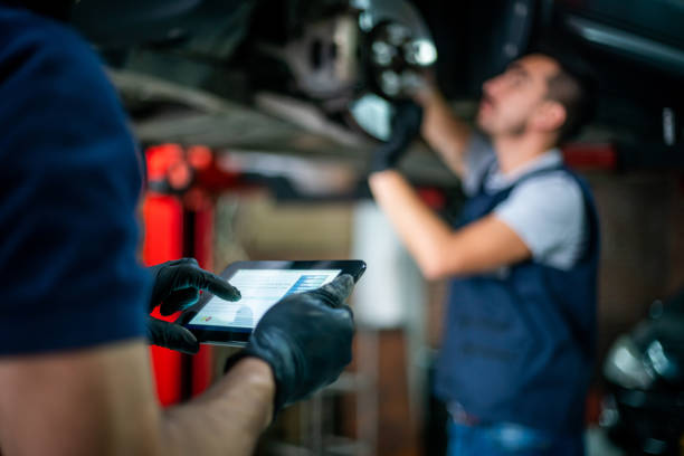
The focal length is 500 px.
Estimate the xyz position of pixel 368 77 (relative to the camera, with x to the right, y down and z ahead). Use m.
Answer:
(0.06, -0.32, 1.07)

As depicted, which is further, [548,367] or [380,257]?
[380,257]

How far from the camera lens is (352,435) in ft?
11.4

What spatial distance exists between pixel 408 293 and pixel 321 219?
0.94m

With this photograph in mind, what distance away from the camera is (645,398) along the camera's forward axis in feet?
4.80

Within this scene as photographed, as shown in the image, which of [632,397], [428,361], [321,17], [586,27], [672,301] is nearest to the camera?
[586,27]

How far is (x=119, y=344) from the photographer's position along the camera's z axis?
1.05ft

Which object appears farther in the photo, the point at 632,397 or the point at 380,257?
the point at 380,257

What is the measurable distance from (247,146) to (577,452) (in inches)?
66.1

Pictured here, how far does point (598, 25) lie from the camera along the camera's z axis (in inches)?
35.2

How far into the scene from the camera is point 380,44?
1097 mm

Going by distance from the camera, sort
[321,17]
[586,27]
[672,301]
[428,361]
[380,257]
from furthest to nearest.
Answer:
[380,257] > [428,361] > [672,301] > [321,17] > [586,27]

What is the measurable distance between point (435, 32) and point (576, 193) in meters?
0.47

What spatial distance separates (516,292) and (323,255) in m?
2.80

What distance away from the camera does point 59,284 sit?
0.97 feet

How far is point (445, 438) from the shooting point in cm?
313

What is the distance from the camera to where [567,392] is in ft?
3.58

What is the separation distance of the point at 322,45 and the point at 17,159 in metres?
0.86

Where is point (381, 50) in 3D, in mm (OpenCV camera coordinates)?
(88, -391, 1104)

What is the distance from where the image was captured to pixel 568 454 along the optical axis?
1.14m

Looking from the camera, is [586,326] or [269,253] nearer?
[586,326]

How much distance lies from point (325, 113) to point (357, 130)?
9 centimetres

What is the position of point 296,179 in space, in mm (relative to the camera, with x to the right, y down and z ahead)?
(-297, -319, 3283)
